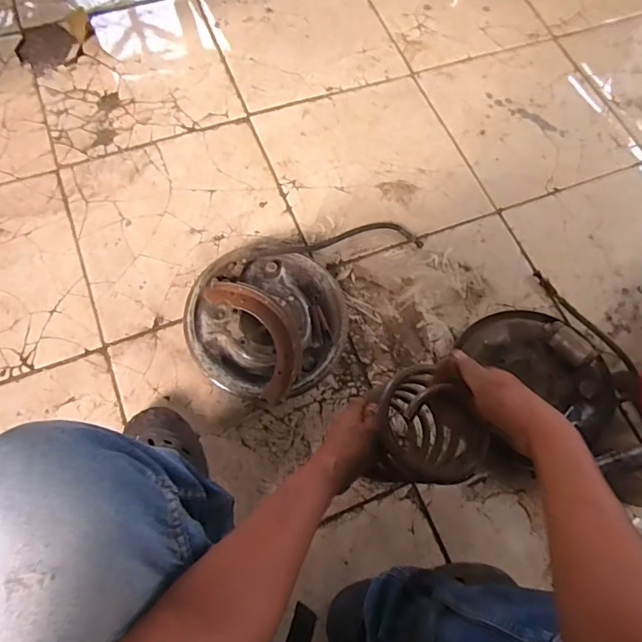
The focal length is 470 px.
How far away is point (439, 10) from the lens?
118.2cm

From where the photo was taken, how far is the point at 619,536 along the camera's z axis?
1.132ft

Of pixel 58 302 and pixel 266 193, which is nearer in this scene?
pixel 58 302

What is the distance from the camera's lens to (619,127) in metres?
1.101

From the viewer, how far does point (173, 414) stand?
2.473ft

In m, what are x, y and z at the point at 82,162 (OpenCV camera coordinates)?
(-0.486, -0.323, 0.966)

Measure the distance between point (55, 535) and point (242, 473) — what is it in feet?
1.571

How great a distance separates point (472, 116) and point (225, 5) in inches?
25.63

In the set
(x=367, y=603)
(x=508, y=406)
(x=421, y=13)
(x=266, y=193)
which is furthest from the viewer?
(x=421, y=13)

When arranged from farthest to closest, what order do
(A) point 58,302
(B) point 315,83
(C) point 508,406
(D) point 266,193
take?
(B) point 315,83 > (D) point 266,193 > (A) point 58,302 > (C) point 508,406

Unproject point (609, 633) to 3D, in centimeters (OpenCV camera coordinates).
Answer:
(19.3, 20.8, 31.6)

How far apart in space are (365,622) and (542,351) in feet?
1.736

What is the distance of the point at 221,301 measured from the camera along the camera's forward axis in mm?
804

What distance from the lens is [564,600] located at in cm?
35.4

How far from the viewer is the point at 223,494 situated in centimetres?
63.5

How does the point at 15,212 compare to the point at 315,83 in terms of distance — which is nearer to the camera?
the point at 15,212

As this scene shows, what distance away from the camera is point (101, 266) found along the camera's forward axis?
875 mm

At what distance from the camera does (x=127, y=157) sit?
0.974 m

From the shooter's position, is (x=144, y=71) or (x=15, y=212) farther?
(x=144, y=71)

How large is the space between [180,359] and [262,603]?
516 millimetres

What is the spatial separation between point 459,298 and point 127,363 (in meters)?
0.616

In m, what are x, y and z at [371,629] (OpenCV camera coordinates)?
(0.064, 0.386, 0.592)

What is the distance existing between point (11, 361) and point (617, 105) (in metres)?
1.394
